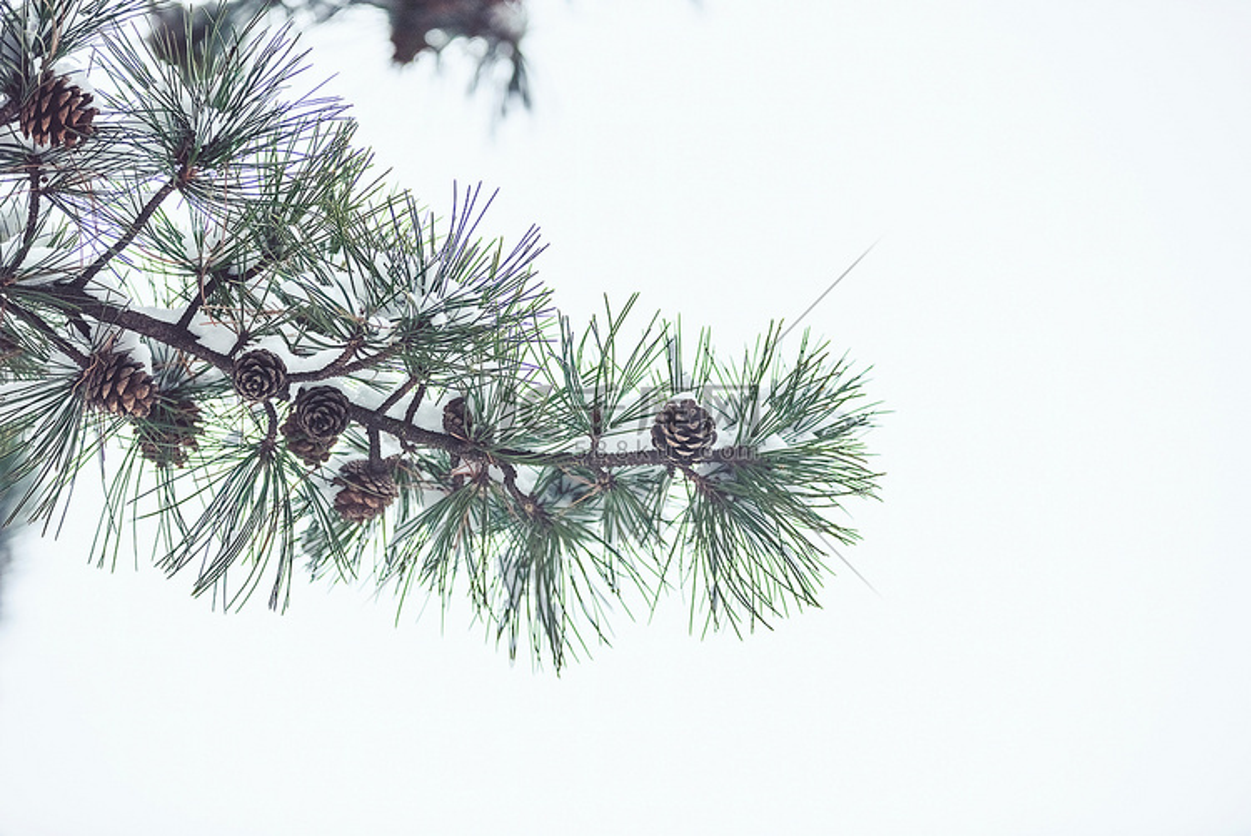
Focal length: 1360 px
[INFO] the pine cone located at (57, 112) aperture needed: 44mm.
